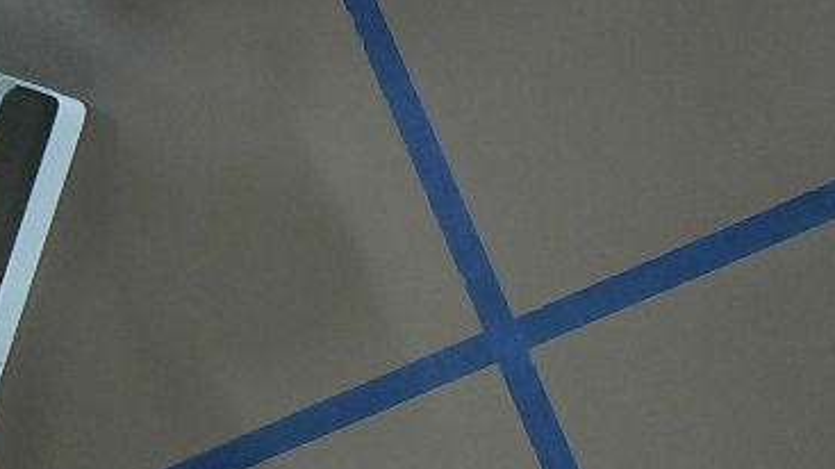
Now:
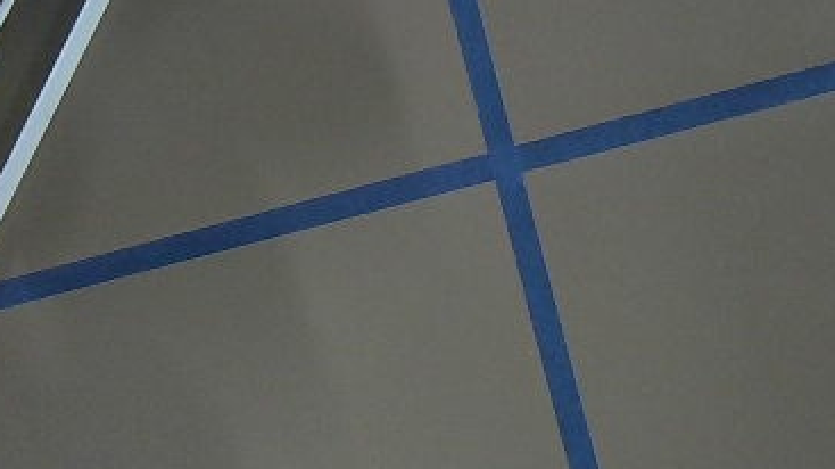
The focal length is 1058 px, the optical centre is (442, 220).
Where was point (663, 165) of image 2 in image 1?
[695, 316]
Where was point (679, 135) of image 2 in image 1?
[708, 277]
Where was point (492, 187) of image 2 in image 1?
[495, 371]
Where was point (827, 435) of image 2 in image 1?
out of view
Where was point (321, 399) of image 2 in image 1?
out of view
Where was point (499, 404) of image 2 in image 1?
out of view
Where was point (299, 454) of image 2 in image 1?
out of view
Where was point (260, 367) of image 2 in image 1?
out of view
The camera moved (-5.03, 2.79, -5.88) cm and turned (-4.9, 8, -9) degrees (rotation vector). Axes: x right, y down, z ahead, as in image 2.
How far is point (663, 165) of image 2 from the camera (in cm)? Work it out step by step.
In image 1: (695, 316)
Lens distortion: small
Corrected for the turn = (695, 316) rotated by (4.9, -8, 9) degrees = (532, 250)
Shift in x = 532 − 663 = -131 px
Pixels from centre = 532 − 442 = 90 px
Depth = (focal length × move right − pixels from centre × move ahead) ÷ shift = (1058 × (-5.03) − 90 × (-5.88)) ÷ (-131) = (-5321.74 − (-529.2)) ÷ (-131) = -4792.54 ÷ (-131) = 36.6 cm
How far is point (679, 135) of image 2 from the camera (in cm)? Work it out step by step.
In image 1: (708, 277)
Lens distortion: small
Corrected for the turn = (708, 277) rotated by (4.9, -8, 9) degrees = (551, 215)
Shift in x = 551 − 679 = -128 px
Pixels from centre = 551 − 442 = 109 px
Depth = (focal length × move right − pixels from centre × move ahead) ÷ shift = (1058 × (-5.03) − 109 × (-5.88)) ÷ (-128) = (-5321.74 − (-640.92)) ÷ (-128) = -4680.82 ÷ (-128) = 36.6 cm
